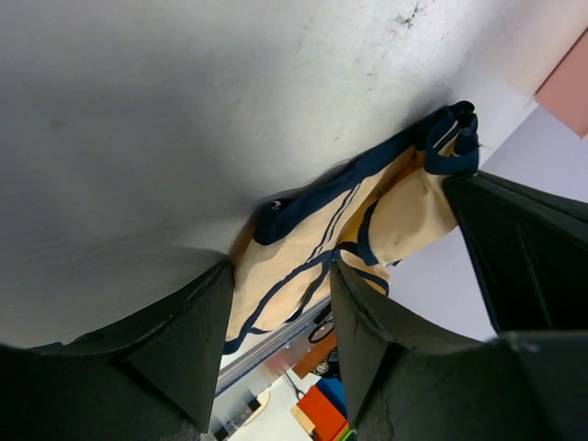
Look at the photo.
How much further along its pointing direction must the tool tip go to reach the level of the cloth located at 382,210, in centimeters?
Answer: 6.0 cm
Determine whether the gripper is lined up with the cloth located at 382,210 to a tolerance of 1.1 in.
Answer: no
